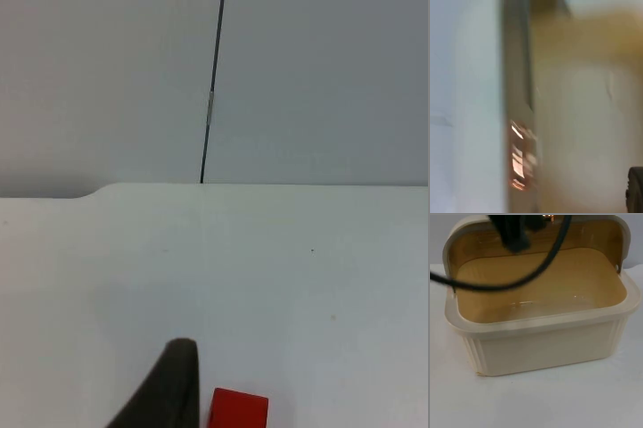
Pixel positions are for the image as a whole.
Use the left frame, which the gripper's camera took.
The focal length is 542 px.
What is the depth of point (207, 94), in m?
0.596
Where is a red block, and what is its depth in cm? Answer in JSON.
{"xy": [239, 409], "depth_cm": 46.3}
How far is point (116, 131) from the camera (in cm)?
62.6
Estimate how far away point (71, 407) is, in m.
0.499
